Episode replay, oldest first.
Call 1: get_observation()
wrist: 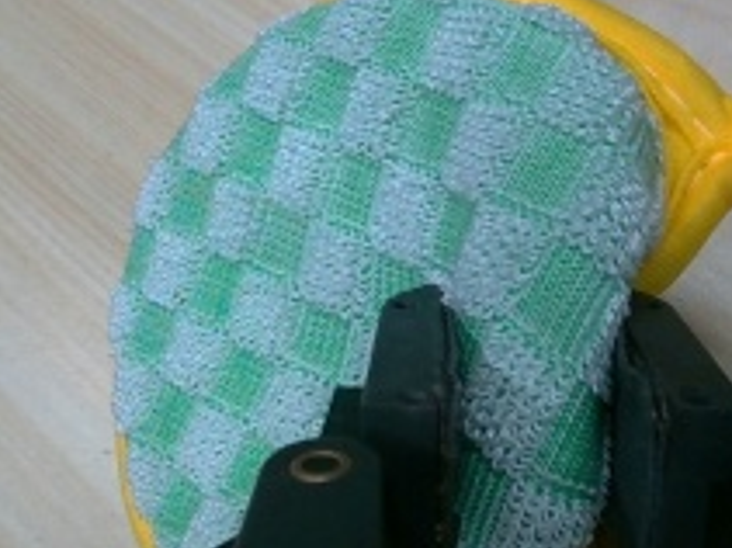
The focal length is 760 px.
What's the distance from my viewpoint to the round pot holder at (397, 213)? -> It's about 9.6 centimetres away.
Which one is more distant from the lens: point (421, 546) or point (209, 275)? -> Point (209, 275) is the farther one.
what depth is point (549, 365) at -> About 8.1 centimetres.
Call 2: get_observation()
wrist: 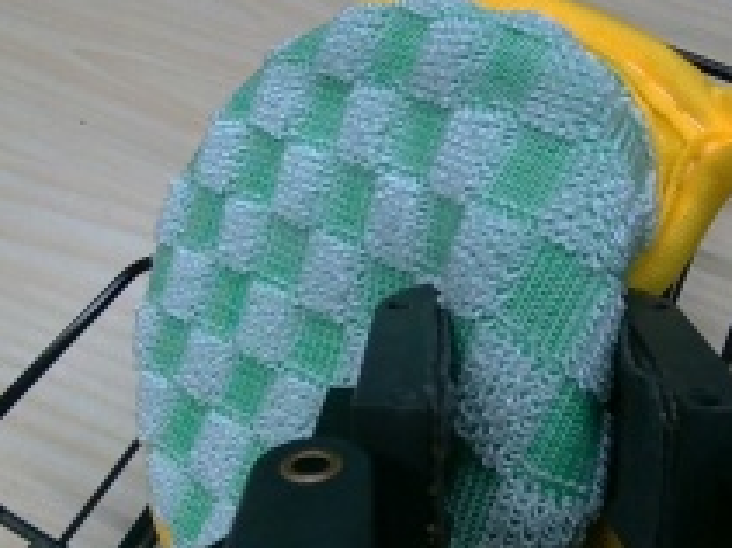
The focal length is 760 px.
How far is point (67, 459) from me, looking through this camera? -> It's roughly 22.2 centimetres from the lens.
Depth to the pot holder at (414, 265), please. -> It's 9.8 centimetres away.
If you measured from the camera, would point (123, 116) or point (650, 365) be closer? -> Should be point (650, 365).
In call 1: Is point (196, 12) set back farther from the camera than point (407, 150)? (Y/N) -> Y.
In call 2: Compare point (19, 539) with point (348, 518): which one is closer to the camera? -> Point (348, 518) is closer to the camera.
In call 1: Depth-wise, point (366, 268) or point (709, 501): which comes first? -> Point (709, 501) is closer to the camera.
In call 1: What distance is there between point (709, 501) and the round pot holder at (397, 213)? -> The distance is about 5.0 centimetres.
